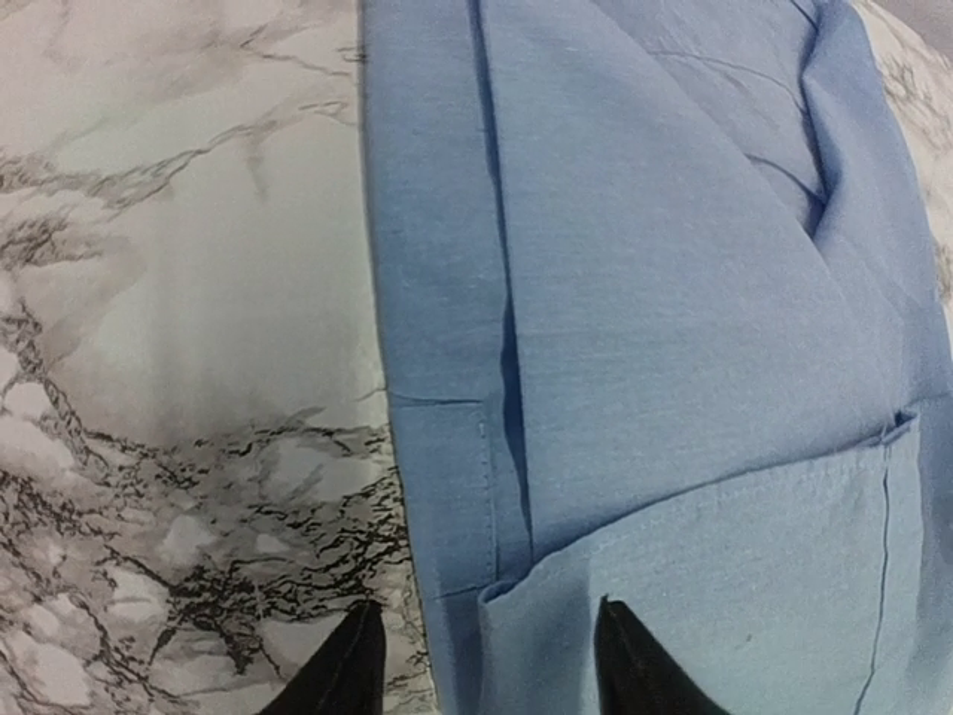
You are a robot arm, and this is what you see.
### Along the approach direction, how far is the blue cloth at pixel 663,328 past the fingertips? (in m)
0.045m ahead.

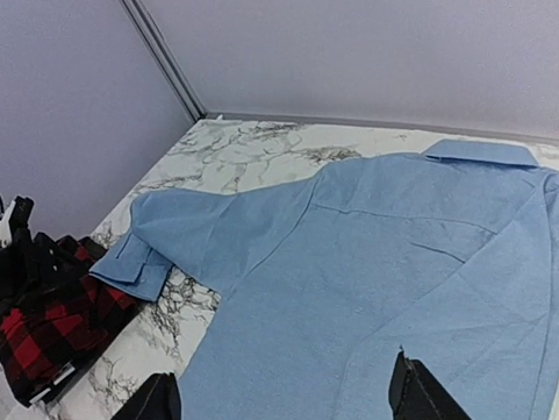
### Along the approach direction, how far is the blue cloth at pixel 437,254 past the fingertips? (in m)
0.257m ahead.

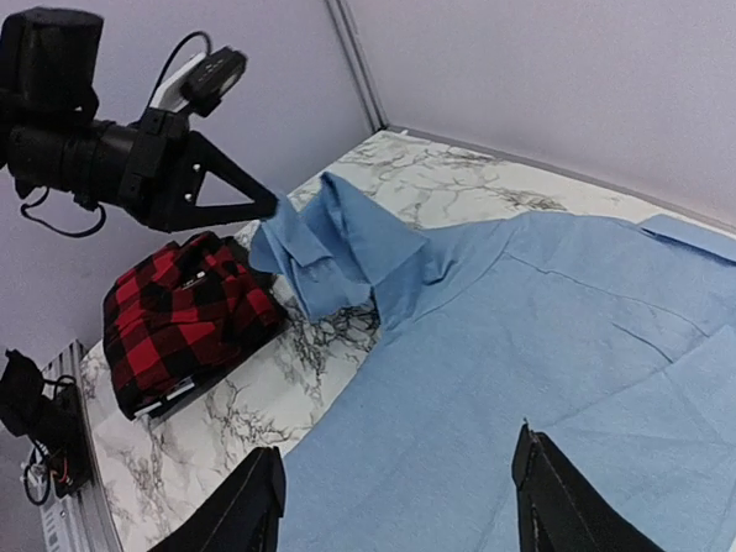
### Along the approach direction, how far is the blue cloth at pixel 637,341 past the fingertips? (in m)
0.202m ahead.

